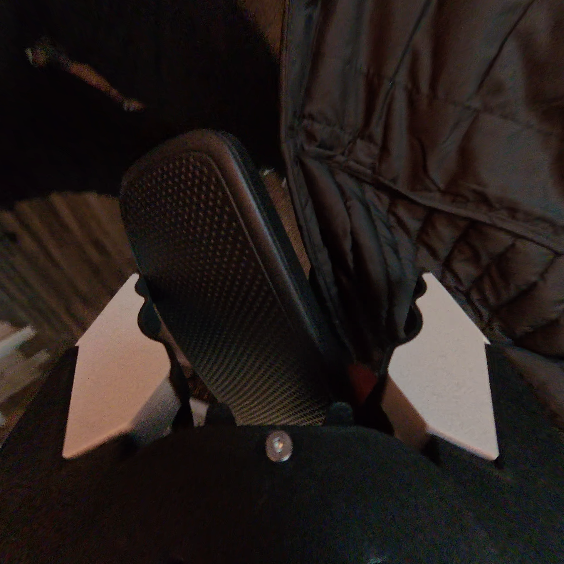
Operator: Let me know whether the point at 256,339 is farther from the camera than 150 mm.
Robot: no
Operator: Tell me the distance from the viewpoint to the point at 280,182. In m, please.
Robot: 0.320 m from the camera.
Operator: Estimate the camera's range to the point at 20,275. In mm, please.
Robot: Maybe 2251 mm.
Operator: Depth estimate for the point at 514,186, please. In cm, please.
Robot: 15.7 cm.
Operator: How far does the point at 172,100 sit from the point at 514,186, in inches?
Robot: 13.2 in
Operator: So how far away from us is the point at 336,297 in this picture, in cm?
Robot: That's 22.3 cm.
